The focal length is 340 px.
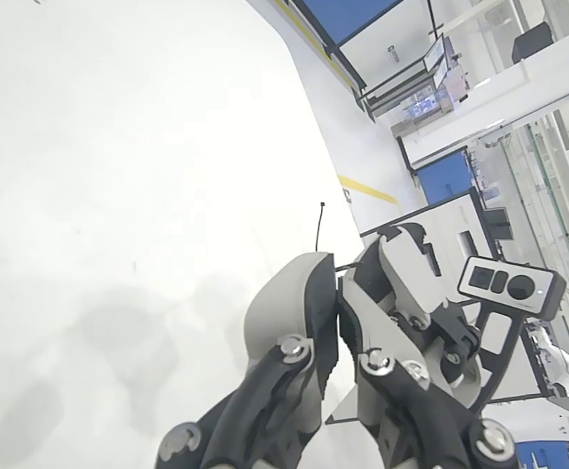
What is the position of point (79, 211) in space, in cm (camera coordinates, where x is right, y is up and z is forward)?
(-11.5, 1.1, 20.5)

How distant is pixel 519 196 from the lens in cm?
405.1

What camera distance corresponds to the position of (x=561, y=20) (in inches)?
140.89

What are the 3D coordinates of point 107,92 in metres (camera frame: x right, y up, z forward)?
(-0.121, 0.097, 0.257)

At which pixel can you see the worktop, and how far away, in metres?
(67,130), 0.221 metres

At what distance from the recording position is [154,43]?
0.320 meters

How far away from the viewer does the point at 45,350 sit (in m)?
0.161

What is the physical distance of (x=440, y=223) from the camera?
999 mm

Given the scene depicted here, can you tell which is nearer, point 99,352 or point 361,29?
point 99,352

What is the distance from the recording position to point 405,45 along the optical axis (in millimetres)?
3026

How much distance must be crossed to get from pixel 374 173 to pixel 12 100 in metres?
2.853

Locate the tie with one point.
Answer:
(318, 233)

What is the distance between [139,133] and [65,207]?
8.9cm

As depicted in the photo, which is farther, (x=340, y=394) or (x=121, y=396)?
(x=340, y=394)

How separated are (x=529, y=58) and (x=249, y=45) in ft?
13.316

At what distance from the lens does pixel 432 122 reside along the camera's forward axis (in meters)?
3.957

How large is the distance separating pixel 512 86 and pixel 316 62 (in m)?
2.354

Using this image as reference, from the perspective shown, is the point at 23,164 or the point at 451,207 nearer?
the point at 23,164

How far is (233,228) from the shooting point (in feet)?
0.992
